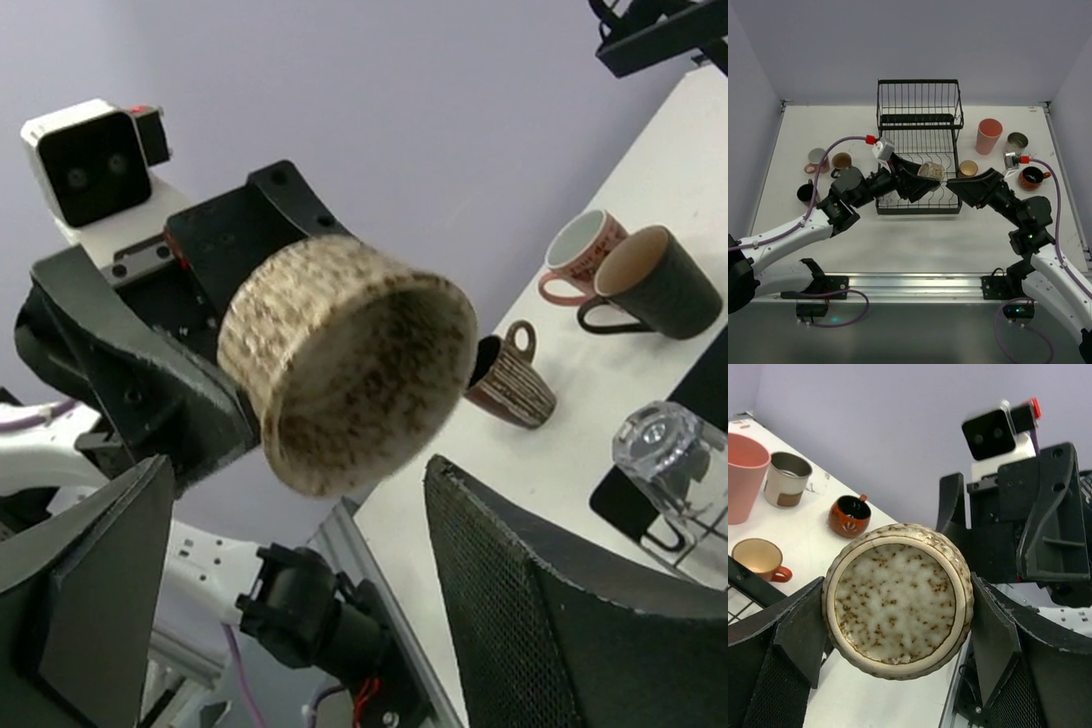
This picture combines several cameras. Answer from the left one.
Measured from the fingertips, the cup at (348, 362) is 0.06 m away.
